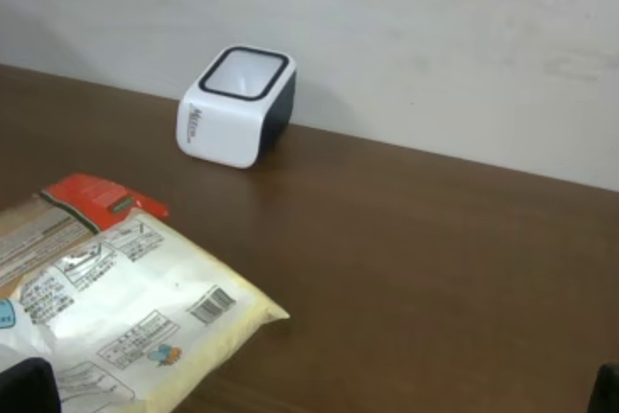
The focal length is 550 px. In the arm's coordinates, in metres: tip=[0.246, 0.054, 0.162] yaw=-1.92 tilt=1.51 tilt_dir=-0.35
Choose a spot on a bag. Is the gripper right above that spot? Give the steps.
Bag: pixel (76, 316)
Where the gripper would land: below the picture
Gap right in the picture ≈ -0.118 m
Gap up in the picture ≈ 0.152 m
Picture right, in the arm's axes = (cos(yaw), sin(yaw)) = (cos(-1.92), sin(-1.92)) = (-0.342, -0.940)
Picture up, in the arm's axes = (-sin(yaw), cos(yaw)) = (0.940, -0.342)
Move = gap right · picture right + gap up · picture up = -0.118 · (-0.342, -0.940) + 0.152 · (0.940, -0.342) = (0.183, 0.059) m
Target = tip + move = (0.246, 0.054) + (0.183, 0.059) = (0.429, 0.113) m
Length of the move = √(0.183² + 0.059²) = 0.192 m
Lined up (within 0.02 m)? 0.192 ≥ 0.02, so no
